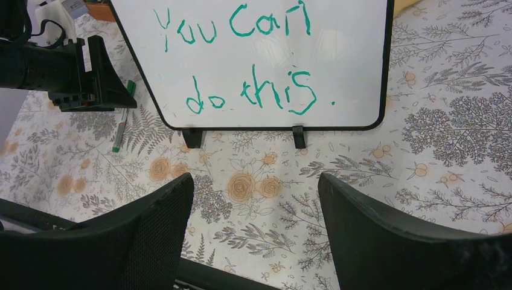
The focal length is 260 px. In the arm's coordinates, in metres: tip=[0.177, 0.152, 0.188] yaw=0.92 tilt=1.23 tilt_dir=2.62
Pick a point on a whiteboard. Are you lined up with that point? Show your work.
Whiteboard: at (262, 63)
Spot straight below the gripper: (312, 210)
Error right in the picture ~ -0.027 m
Error up in the picture ~ 0.150 m
Picture right, in the arm's axes = (cos(yaw), sin(yaw)) = (cos(0.92), sin(0.92)) = (0.606, 0.796)
Picture up, in the arm's axes = (-sin(yaw), cos(yaw)) = (-0.796, 0.606)
Move = error right * picture right + error up * picture up = -0.027 * (0.606, 0.796) + 0.150 * (-0.796, 0.606) = (-0.136, 0.069) m
New position = tip + move = (0.177, 0.152) + (-0.136, 0.069) = (0.041, 0.221) m
Length of the move = sqrt((-0.136)**2 + 0.069**2) = 0.153 m
Lined up (within 0.02 m)? 0.153 >= 0.02, so no
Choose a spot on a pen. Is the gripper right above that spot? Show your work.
Pen: at (116, 150)
Spot straight below the gripper: (312, 210)
Error right in the picture ~ -0.333 m
Error up in the picture ~ 0.114 m
Picture right, in the arm's axes = (cos(yaw), sin(yaw)) = (cos(0.92), sin(0.92)) = (0.606, 0.796)
Picture up, in the arm's axes = (-sin(yaw), cos(yaw)) = (-0.796, 0.606)
Move = error right * picture right + error up * picture up = -0.333 * (0.606, 0.796) + 0.114 * (-0.796, 0.606) = (-0.293, -0.196) m
New position = tip + move = (0.177, 0.152) + (-0.293, -0.196) = (-0.116, -0.044) m
Length of the move = sqrt((-0.293)**2 + (-0.196)**2) = 0.353 m
Lined up (within 0.02 m)? 0.353 >= 0.02, so no
